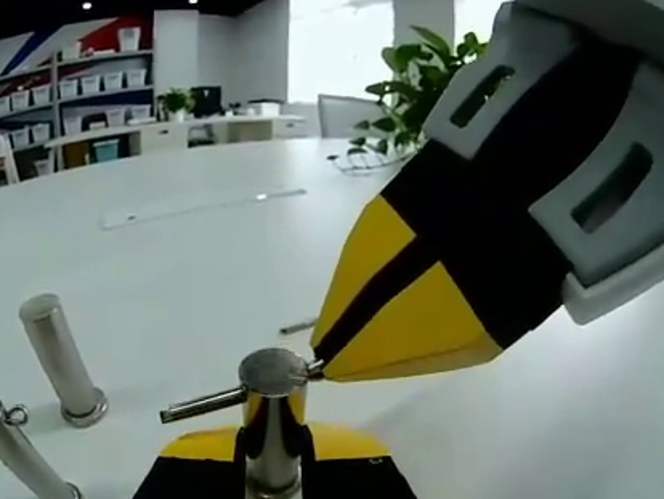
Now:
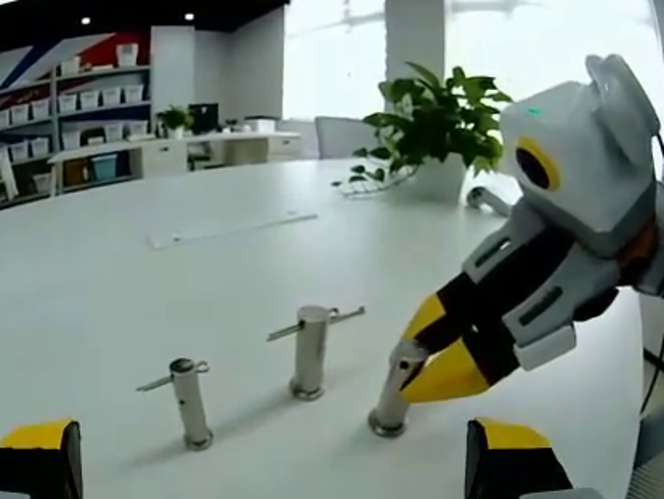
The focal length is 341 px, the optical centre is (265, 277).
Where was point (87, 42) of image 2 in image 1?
[88, 27]
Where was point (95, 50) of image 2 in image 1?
[96, 35]
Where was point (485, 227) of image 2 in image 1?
hidden
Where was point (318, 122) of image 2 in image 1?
[320, 101]
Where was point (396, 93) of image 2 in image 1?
[402, 61]
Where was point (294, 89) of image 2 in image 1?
[299, 71]
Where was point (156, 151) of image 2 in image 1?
[155, 134]
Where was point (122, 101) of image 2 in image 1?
[124, 86]
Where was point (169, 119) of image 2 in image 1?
[169, 102]
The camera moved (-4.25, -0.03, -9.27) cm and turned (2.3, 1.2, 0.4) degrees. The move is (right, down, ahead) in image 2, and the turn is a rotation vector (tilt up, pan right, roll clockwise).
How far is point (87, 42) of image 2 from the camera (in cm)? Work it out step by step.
Match in image 1: (88, 27)
Lens distortion: too large to triangulate
Depth ≈ 383.3 cm
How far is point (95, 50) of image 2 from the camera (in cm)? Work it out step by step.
Match in image 1: (96, 35)
Lens distortion: too large to triangulate
Depth ≈ 393.9 cm
